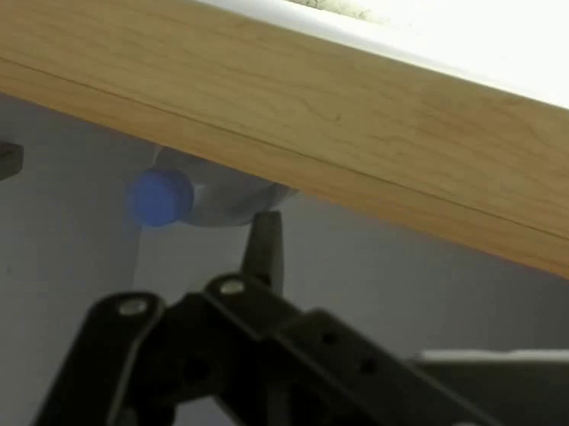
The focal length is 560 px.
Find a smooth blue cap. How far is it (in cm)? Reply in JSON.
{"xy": [162, 198], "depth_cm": 29.5}
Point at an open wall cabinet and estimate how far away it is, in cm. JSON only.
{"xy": [17, 267], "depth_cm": 42.1}
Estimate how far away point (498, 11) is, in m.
0.488
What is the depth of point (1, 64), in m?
0.272
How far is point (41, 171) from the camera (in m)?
0.414
